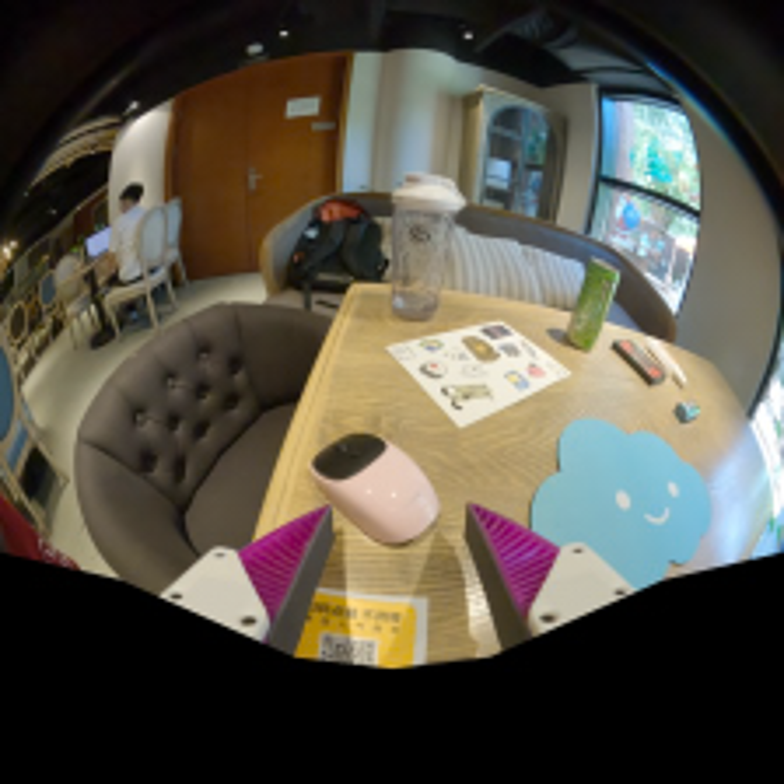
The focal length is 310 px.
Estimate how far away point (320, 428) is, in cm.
28.3
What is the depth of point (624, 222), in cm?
145.6
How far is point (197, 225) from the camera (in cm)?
233.1
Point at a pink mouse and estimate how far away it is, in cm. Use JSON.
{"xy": [372, 484], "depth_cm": 20.4}
